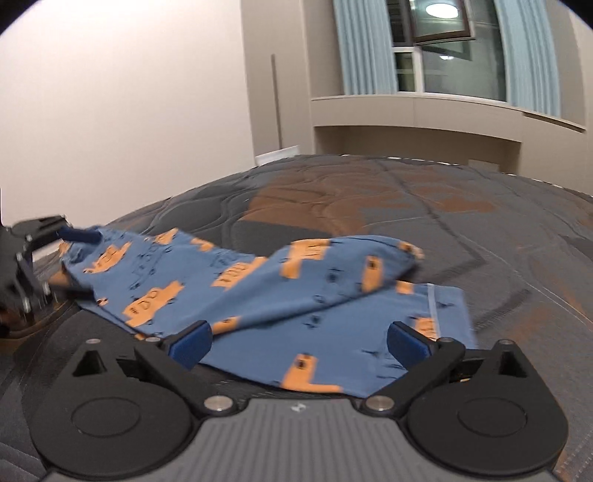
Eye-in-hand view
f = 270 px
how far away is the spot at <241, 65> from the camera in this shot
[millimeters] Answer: approx. 1751 millimeters
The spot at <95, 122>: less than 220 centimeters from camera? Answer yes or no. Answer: yes
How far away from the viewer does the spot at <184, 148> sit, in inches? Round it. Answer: approx. 63 inches
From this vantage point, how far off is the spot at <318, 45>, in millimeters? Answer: approx. 1586 millimeters
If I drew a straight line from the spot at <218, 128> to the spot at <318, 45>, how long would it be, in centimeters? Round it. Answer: approx. 98 centimeters
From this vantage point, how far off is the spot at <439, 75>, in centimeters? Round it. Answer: approx. 173 centimeters
